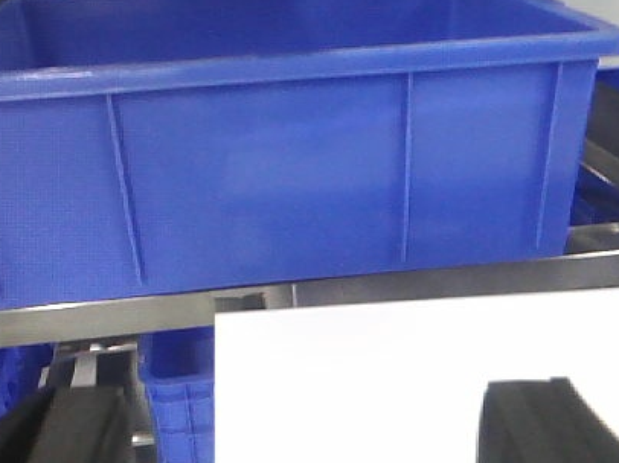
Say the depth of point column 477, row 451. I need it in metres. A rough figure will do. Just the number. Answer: 0.12
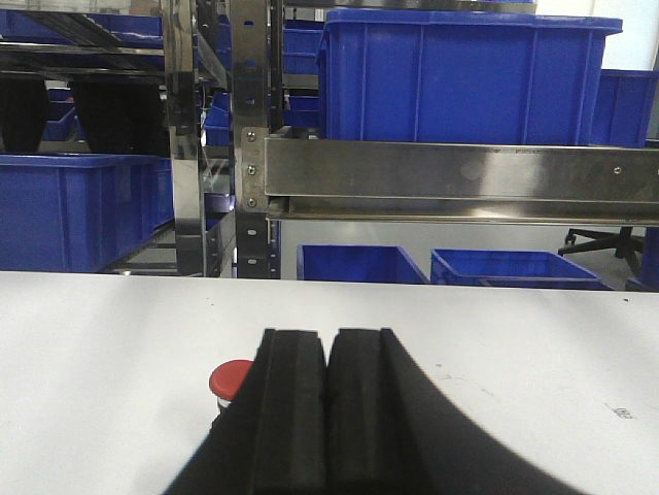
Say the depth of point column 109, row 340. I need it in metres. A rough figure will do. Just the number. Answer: 0.50
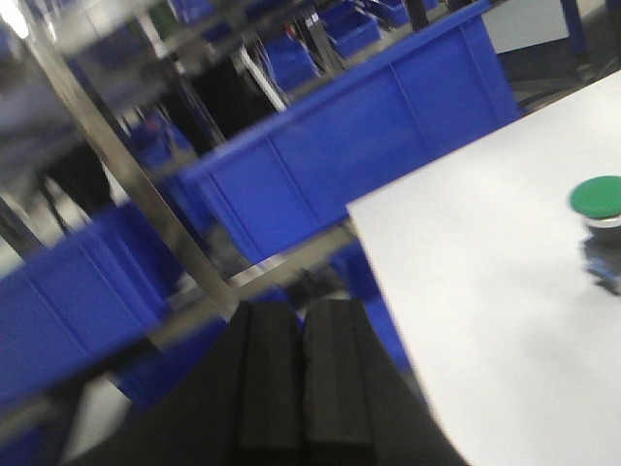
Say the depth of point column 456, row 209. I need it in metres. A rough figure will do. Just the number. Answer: 0.49
